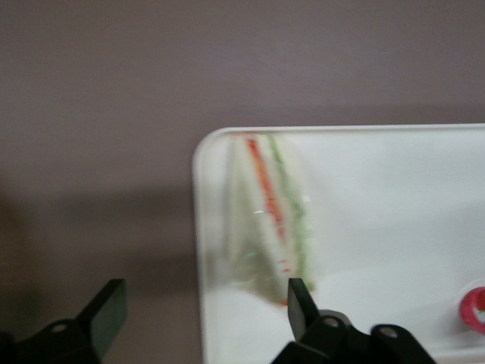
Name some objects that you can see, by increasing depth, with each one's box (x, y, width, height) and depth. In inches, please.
- wrapped sandwich: [228, 133, 85, 171]; 11.5 in
- white tray: [193, 124, 292, 240]; 11.8 in

